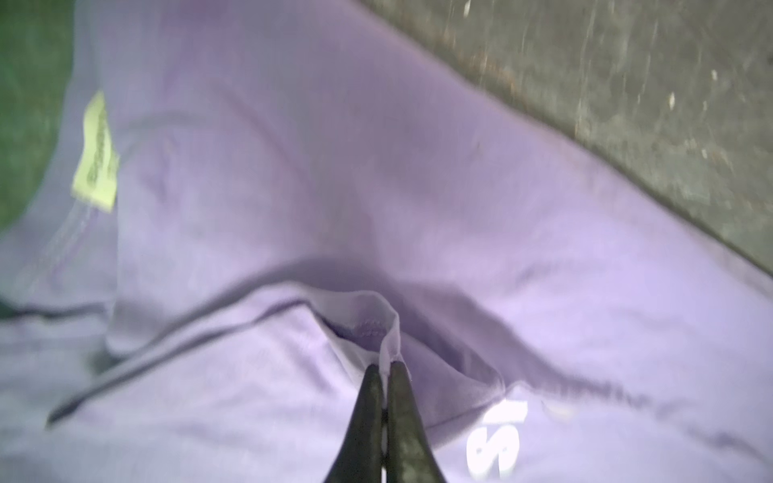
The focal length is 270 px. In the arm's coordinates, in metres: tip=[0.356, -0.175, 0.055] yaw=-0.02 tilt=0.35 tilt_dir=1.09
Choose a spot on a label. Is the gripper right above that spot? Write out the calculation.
Label: pixel (95, 182)
Going straight down, the gripper lands at: (372, 335)
Error right in the image ≈ -0.103 m
Error up in the image ≈ 0.067 m
Image right, in the arm's axes = (cos(yaw), sin(yaw)) = (cos(-0.02), sin(-0.02)) = (1.000, -0.020)
Image up, in the arm's axes = (-sin(yaw), cos(yaw)) = (0.020, 1.000)
Move = error right * image right + error up * image up = -0.103 * (1.000, -0.020) + 0.067 * (0.020, 1.000) = (-0.102, 0.069) m
Goal = tip + move = (0.356, -0.175) + (-0.102, 0.069) = (0.254, -0.106) m
Length of the move = sqrt((-0.102)^2 + 0.069^2) = 0.123 m
Lined up (within 0.02 m)? 0.123 >= 0.02, so no
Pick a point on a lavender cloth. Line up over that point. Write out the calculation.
Lavender cloth: pixel (294, 215)
Going straight down, the gripper lands at: (372, 335)
Error right in the image ≈ -0.033 m
Error up in the image ≈ 0.053 m
Image right, in the arm's axes = (cos(yaw), sin(yaw)) = (cos(-0.02), sin(-0.02)) = (1.000, -0.020)
Image up, in the arm's axes = (-sin(yaw), cos(yaw)) = (0.020, 1.000)
Move = error right * image right + error up * image up = -0.033 * (1.000, -0.020) + 0.053 * (0.020, 1.000) = (-0.032, 0.054) m
Goal = tip + move = (0.356, -0.175) + (-0.032, 0.054) = (0.324, -0.121) m
Length of the move = sqrt((-0.032)^2 + 0.054^2) = 0.063 m
Lined up before moving (within 0.02 m)? 0.063 >= 0.02, so no
